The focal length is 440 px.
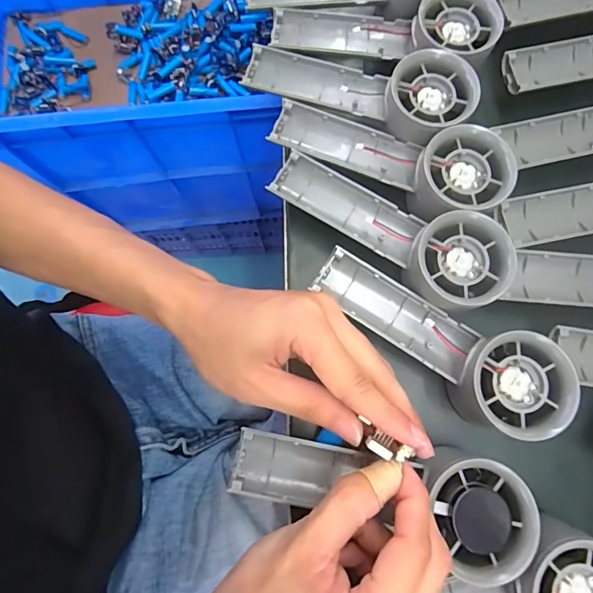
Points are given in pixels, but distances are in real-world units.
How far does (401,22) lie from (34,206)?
29.2cm

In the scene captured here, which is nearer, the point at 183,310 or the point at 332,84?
the point at 183,310

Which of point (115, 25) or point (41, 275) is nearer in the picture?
point (41, 275)

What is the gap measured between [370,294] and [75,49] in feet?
2.727

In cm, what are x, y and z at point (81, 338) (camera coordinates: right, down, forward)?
(-21.2, 4.1, 45.1)

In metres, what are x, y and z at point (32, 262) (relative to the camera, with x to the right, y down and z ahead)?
(-0.181, -0.024, 0.311)

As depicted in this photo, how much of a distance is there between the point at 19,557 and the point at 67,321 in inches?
8.65

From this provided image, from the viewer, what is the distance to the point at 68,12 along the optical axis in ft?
2.604

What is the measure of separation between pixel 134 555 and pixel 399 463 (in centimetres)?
28.7

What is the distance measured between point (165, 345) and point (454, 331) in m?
0.290

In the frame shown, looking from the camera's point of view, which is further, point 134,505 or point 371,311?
point 134,505

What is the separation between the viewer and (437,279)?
0.839ft

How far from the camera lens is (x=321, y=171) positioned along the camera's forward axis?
29.0cm

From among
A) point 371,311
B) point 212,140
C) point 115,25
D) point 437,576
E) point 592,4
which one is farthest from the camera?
point 115,25

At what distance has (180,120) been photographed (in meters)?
0.470

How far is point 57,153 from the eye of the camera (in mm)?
518

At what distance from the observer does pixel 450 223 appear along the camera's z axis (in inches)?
10.20

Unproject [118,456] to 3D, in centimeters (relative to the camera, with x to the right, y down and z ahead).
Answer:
(-15.0, 13.4, 39.0)

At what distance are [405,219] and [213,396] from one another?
0.877 ft

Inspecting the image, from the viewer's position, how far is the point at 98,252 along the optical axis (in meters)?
0.281

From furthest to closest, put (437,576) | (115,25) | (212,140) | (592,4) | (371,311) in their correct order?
1. (115,25)
2. (212,140)
3. (592,4)
4. (371,311)
5. (437,576)

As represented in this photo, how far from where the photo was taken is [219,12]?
769 mm

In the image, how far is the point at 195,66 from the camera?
78.1 cm
